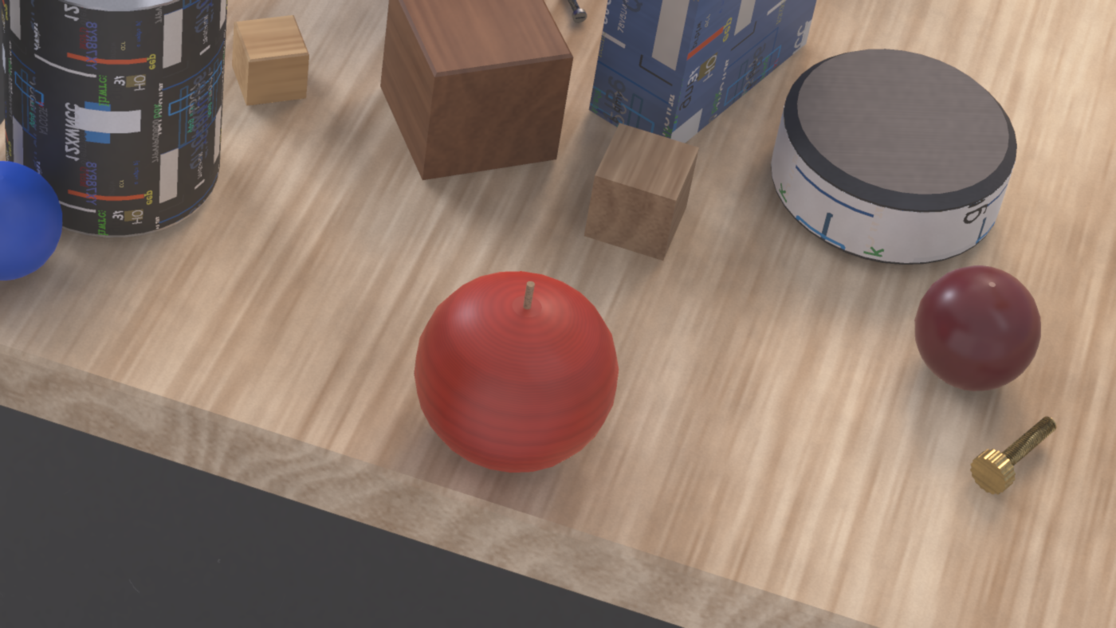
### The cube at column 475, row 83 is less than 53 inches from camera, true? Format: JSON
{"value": true}

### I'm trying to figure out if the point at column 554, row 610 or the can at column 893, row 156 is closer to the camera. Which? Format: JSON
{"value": "can at column 893, row 156"}

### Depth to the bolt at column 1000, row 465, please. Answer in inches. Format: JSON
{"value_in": 36.1}

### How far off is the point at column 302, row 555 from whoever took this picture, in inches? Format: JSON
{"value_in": 72.6}

